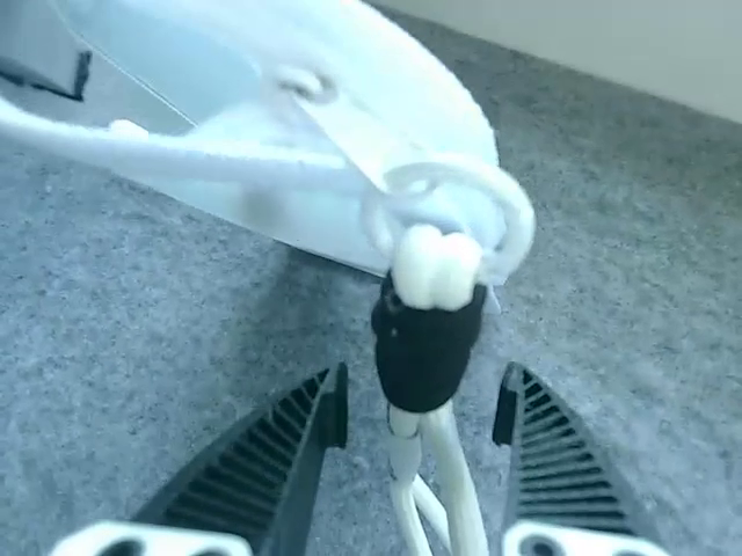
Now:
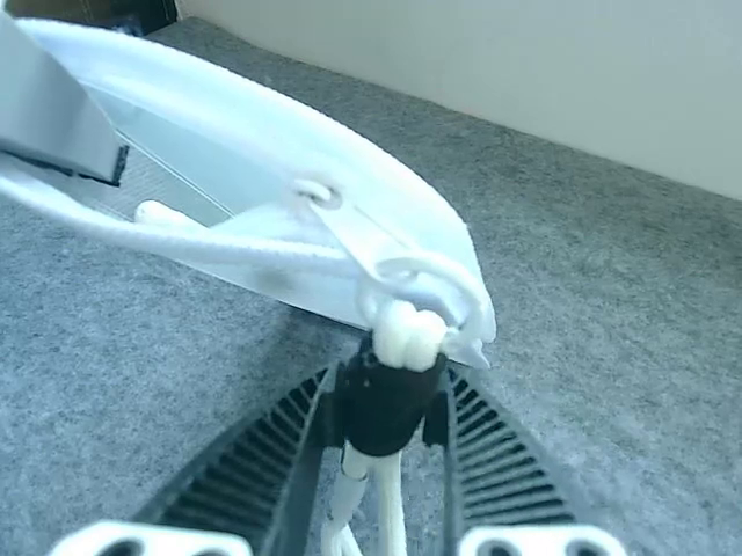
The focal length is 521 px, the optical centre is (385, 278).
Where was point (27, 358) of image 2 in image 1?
[12, 302]
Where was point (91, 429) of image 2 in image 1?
[81, 375]
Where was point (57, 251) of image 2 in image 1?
[40, 188]
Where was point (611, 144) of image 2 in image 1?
[634, 70]
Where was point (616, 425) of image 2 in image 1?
[632, 373]
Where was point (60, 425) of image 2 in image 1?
[50, 371]
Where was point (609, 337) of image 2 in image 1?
[626, 280]
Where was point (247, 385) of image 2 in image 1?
[243, 330]
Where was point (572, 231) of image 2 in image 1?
[589, 165]
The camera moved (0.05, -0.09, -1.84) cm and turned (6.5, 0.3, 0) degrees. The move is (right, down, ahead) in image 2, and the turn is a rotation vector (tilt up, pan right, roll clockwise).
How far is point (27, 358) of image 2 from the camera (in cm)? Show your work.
In image 1: (12, 302)
Lens distortion: small
With the camera's turn undone = (12, 302) rotated by (-6.5, -0.3, 0) degrees = (3, 362)
Parallax in x = 3 - 27 = -24 px
Pixels from centre = 3 - 385 = -382 px
Depth = (focal length * move right - pixels from centre * move ahead) / parallax = (521 * 0.05 - (-382) * (-1.84)) / (-24) = (26.05 - 702.88) / (-24) = -676.83 / (-24) = 28.2 cm
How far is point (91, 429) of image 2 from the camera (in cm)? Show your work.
In image 1: (81, 375)
Lens distortion: small
With the camera's turn undone = (81, 375) rotated by (-6.5, -0.3, 0) degrees = (69, 438)
Parallax in x = 69 - 91 = -22 px
Pixels from centre = 69 - 385 = -316 px
Depth = (focal length * move right - pixels from centre * move ahead) / parallax = (521 * 0.05 - (-316) * (-1.84)) / (-22) = (26.05 - 581.44) / (-22) = -555.39 / (-22) = 25.2 cm
